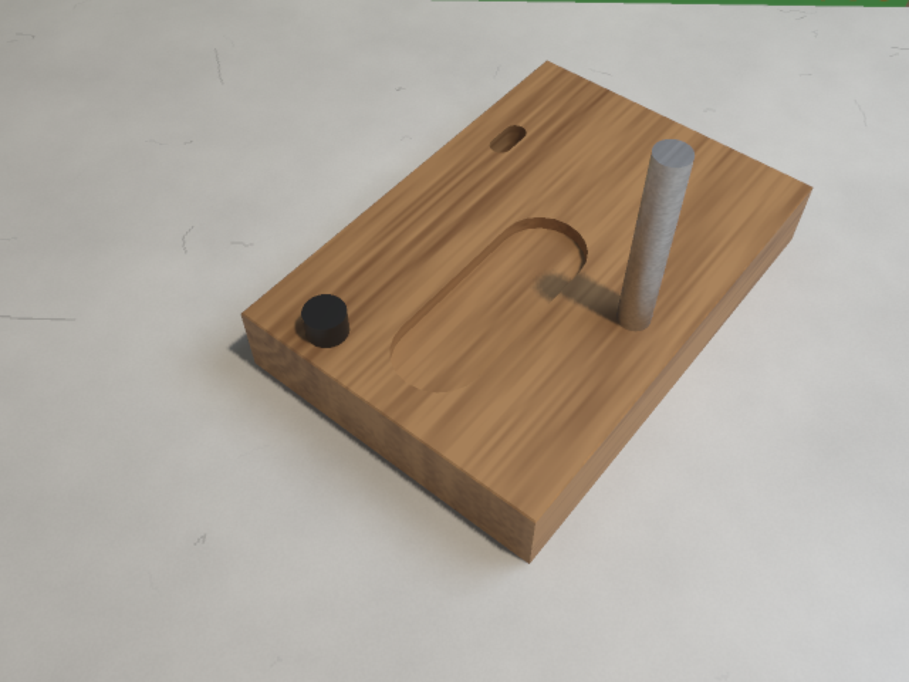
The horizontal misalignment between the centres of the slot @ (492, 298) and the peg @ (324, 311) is 5 cm.
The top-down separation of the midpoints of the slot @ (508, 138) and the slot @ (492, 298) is 7 cm.
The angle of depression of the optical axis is 53 degrees.
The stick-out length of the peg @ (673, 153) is 7 cm.
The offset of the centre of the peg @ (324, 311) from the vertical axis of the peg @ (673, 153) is 9 cm.
